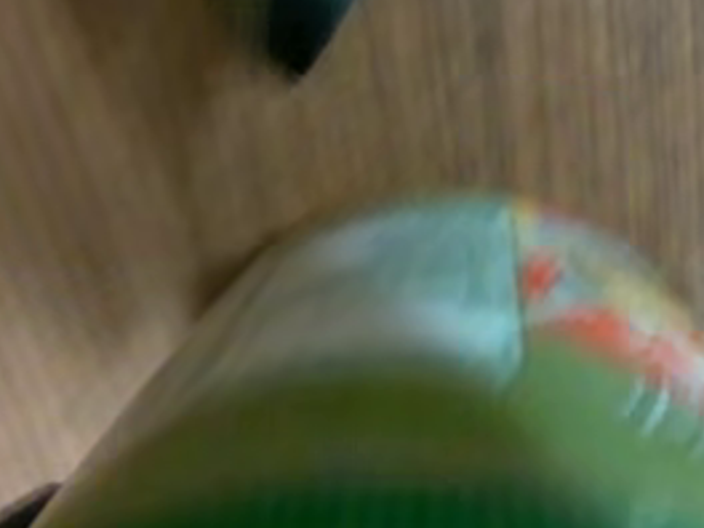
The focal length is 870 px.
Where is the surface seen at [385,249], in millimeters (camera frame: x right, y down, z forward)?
(4, -2, 96)

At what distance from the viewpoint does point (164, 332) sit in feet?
0.385

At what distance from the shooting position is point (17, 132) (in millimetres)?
112

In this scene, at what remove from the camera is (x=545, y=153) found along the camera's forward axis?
3.97 inches

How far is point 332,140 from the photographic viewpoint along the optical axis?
0.105 meters

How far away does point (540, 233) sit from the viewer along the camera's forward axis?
9.8cm

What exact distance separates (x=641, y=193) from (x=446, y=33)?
3.0cm

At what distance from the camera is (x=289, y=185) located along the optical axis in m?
0.108

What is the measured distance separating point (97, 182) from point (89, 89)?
1.2cm

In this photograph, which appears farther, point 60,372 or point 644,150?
point 60,372

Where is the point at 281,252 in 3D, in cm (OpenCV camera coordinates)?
(-0.8, -0.2, 11.0)

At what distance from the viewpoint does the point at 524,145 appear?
10.1cm

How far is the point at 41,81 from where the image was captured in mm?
109

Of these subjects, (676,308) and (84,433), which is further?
(84,433)

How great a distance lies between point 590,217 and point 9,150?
7.3cm

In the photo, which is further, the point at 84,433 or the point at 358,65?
the point at 84,433

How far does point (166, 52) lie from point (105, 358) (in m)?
0.042

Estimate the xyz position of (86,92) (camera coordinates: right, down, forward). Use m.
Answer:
(-0.032, -0.021, 0.108)

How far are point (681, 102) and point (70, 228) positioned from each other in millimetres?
77

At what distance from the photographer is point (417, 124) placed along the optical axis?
103 millimetres
